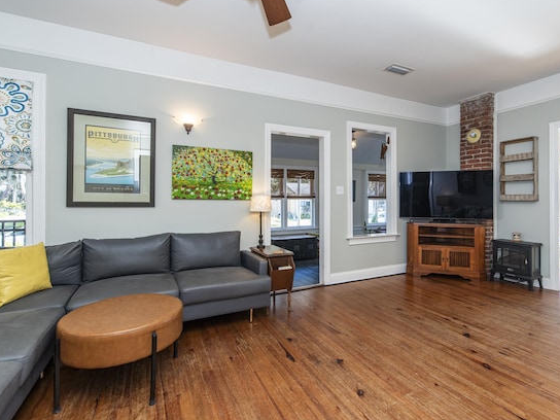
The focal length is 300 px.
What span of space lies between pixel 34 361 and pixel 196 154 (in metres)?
2.42

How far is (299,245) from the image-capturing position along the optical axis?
6192mm

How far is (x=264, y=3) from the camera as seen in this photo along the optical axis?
1988 mm

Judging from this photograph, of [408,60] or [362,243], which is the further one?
[362,243]

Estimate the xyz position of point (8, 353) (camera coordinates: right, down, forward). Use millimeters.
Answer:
(-1363, 725, 1556)

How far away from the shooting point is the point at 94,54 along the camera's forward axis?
314 centimetres

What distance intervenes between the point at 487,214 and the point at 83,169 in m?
5.30

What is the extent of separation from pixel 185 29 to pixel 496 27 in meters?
3.09

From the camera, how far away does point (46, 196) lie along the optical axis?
9.84 ft

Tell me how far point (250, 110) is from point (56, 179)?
2218 millimetres

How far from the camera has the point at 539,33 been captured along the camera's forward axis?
2934 millimetres

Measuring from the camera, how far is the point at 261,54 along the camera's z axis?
349cm

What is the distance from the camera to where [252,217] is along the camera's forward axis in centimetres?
384

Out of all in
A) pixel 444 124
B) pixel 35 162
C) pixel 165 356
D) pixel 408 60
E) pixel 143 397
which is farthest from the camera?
pixel 444 124

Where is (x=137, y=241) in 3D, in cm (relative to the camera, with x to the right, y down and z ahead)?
(-143, 32, 306)

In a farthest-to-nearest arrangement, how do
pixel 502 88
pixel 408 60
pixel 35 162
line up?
pixel 502 88
pixel 408 60
pixel 35 162

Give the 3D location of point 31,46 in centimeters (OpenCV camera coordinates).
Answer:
(-234, -154, 294)

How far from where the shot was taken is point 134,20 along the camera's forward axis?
114 inches

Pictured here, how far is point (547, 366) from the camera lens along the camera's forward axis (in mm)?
2057

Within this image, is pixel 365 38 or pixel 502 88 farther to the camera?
pixel 502 88

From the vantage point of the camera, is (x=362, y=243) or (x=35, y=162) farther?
(x=362, y=243)

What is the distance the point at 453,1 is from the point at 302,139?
3.93m

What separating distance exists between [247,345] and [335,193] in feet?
8.38
